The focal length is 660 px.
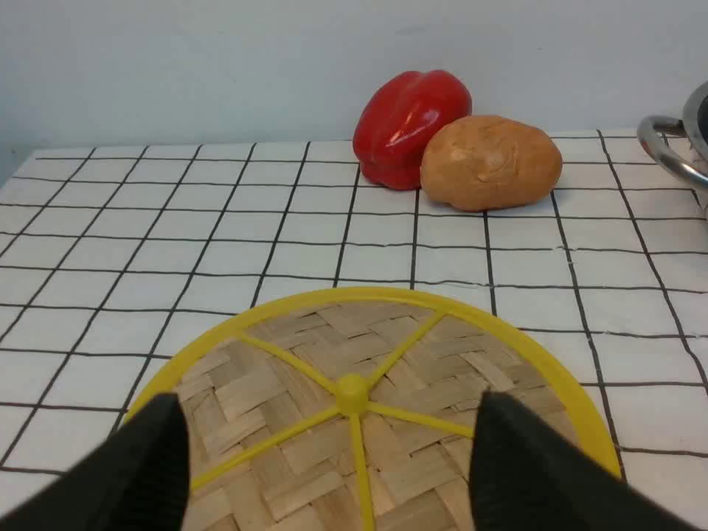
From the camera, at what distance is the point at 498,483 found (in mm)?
104

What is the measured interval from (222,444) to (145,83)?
367 millimetres

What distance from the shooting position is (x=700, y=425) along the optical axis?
317 millimetres

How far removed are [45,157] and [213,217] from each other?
0.642 feet

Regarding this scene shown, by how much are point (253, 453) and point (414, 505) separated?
0.068 metres

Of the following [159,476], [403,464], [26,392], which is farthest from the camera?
[26,392]

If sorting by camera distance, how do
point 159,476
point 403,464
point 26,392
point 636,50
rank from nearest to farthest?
1. point 159,476
2. point 403,464
3. point 26,392
4. point 636,50

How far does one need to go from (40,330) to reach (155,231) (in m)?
0.115

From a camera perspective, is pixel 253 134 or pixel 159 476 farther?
pixel 253 134

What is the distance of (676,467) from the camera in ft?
0.979

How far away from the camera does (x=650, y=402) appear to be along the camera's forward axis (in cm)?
32.9

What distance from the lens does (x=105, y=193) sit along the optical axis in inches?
20.36

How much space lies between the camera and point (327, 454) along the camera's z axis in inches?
10.55

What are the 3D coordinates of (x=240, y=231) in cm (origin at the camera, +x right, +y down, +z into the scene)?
(-8.0, -2.4, 46.8)

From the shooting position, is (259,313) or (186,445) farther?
(259,313)

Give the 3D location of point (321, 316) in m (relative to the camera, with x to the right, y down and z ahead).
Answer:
(-0.017, 0.027, 0.353)

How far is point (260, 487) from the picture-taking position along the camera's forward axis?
260mm

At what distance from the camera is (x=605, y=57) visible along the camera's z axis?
52.8 cm

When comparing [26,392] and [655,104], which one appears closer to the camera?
[26,392]

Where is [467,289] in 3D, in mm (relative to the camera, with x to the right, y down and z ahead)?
(68, 15, 406)

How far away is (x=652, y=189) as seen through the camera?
492 mm

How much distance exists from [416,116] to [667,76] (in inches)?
8.59

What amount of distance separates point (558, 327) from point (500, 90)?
24.4 cm
